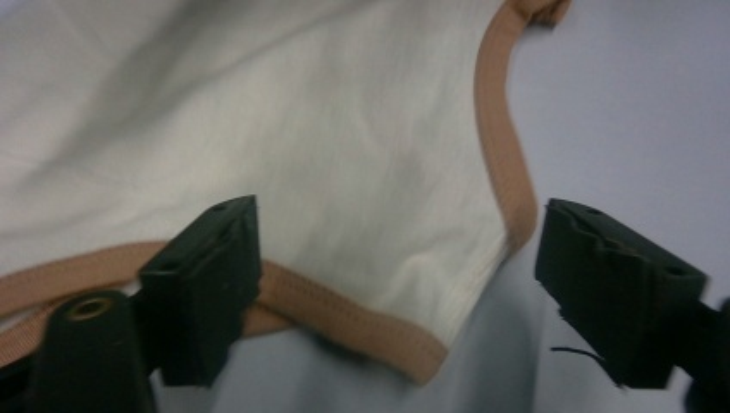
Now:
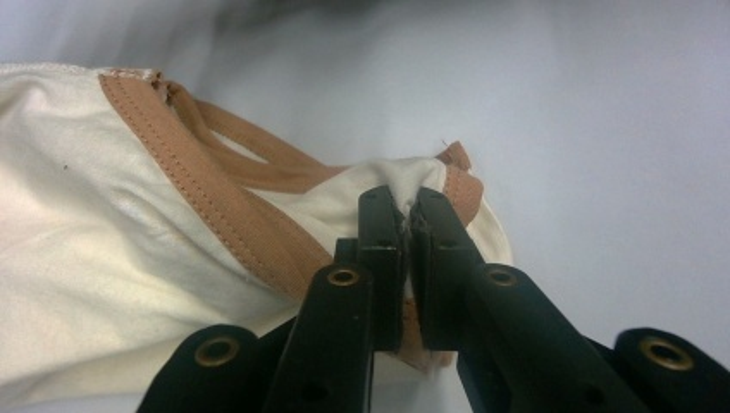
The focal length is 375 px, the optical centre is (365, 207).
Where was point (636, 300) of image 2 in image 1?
[669, 23]
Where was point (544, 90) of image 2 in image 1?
out of view
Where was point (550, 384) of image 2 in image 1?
on the gripper
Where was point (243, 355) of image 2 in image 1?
on the gripper
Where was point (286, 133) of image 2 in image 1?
out of view
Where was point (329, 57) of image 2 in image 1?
out of view
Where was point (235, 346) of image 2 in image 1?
on the gripper
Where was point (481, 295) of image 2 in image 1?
on the gripper
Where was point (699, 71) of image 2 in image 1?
out of view
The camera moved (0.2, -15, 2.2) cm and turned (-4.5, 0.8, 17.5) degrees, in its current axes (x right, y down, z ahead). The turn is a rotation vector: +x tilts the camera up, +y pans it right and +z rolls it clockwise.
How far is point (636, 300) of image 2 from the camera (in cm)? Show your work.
In image 1: (669, 23)
Lens distortion: small
Corrected for the turn = (669, 23) rotated by (4.5, -0.8, -17.5) degrees = (600, -100)
Shift in y = -100 - 300 = -400 px
Pixels from centre = -100 - 207 = -307 px
Depth = (focal length * move down - pixels from centre * move ahead) / shift = (375 * (-15) - (-307) * 2.2) / (-400) = (-5625 - (-675.4)) / (-400) = -4949.6 / (-400) = 12.4 cm
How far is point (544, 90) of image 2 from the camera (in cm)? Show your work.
In image 1: out of view, so can't triangulate
Depth ~ 15.4 cm
